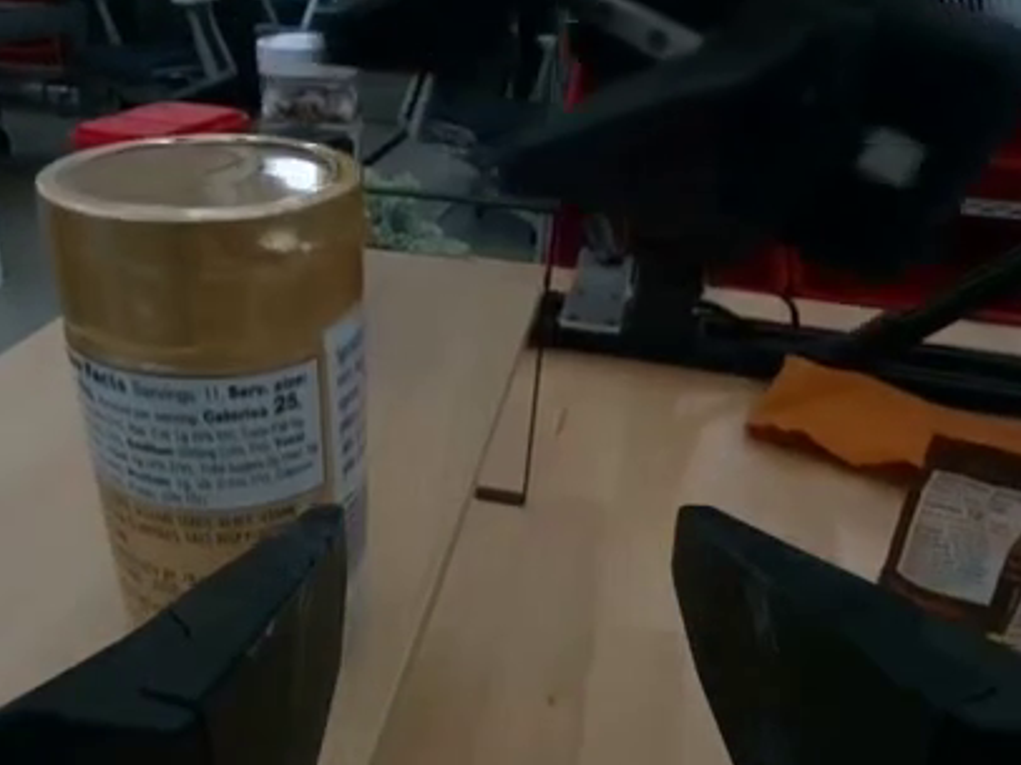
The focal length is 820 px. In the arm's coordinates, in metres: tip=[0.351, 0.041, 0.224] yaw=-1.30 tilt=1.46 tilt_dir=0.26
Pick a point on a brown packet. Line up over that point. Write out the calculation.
Brown packet: pixel (1017, 522)
Spot straight below the gripper: below the image
Gap right in the image ≈ 0.239 m
Gap up in the image ≈ 0.192 m
Image right, in the arm's axes = (cos(yaw), sin(yaw)) = (cos(-1.30), sin(-1.30)) = (0.267, -0.964)
Image up, in the arm's axes = (-sin(yaw), cos(yaw)) = (0.964, 0.267)
Move = gap right · image right + gap up · image up = 0.239 · (0.267, -0.964) + 0.192 · (0.964, 0.267) = (0.249, -0.179) m
New position = tip + move = (0.351, 0.041) + (0.249, -0.179) = (0.600, -0.138) m
Distance to move = √(0.249² + (-0.179)²) = 0.307 m
Lined up to begin with (within 0.02 m)? 0.307 ≥ 0.02, so no
